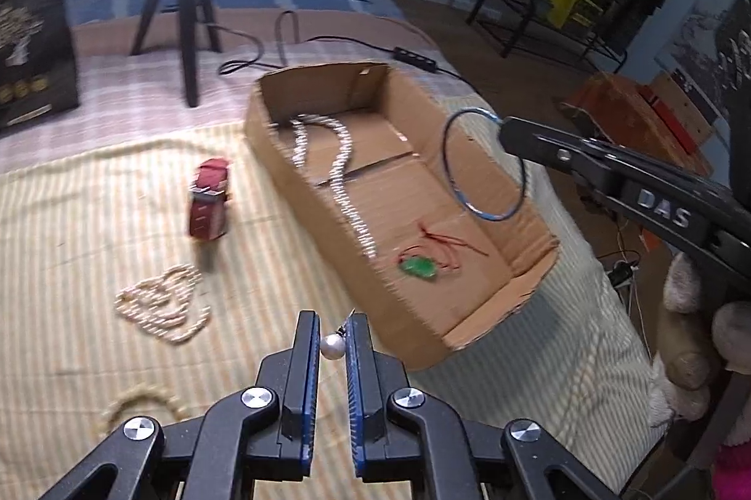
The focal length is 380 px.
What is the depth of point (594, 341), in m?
0.316
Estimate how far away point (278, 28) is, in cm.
48.1
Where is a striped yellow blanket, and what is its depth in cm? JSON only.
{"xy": [31, 373], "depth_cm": 17.5}
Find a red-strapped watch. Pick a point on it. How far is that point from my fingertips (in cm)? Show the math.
Where the fingertips would meet: at (328, 326), depth ~ 13.1 cm
Red-strapped watch: at (209, 190), depth ~ 23.5 cm
Ahead = object depth - fingertip depth = 23.5 - 13.1 = 10.4 cm
Right of the fingertips ~ -7.7 cm
Down from the fingertips ~ -5.8 cm
Straight-line distance = sqrt(ahead**2 + right**2 + down**2) = sqrt(10.4**2 + (-7.7)**2 + (-5.8)**2) = 14.2 cm
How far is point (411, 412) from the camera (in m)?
0.069
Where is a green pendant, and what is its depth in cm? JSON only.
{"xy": [418, 265], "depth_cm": 29.6}
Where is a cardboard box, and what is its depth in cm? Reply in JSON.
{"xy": [394, 181], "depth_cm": 35.2}
